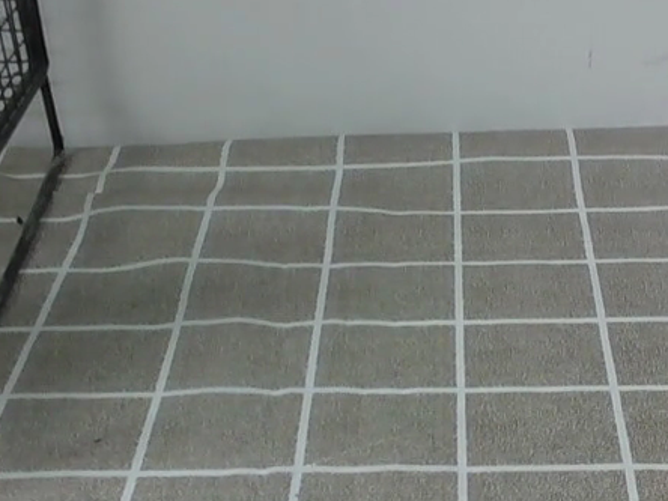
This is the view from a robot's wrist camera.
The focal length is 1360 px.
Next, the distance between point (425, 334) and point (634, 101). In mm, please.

183 millimeters

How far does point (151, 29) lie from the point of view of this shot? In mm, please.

580 millimeters

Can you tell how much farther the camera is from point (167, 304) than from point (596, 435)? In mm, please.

83 millimeters

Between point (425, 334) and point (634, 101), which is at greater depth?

point (634, 101)

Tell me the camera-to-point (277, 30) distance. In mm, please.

577 millimeters

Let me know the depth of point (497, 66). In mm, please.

579 millimeters

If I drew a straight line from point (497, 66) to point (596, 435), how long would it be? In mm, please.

220 millimeters

